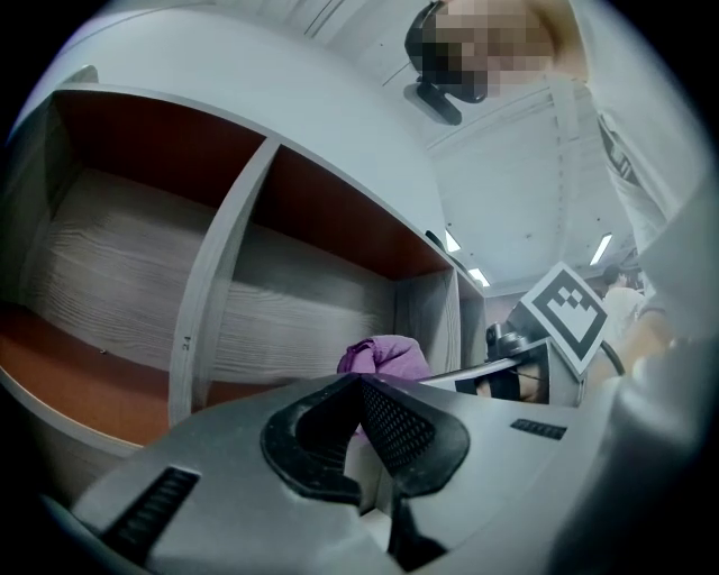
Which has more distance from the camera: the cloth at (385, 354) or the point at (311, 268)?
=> The point at (311, 268)
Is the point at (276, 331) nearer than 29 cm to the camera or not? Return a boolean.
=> True
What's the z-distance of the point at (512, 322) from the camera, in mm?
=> 134 mm
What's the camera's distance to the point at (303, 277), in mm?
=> 235 mm
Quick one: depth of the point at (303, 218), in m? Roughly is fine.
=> 0.19 m
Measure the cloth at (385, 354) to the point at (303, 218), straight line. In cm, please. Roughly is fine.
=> 18 cm
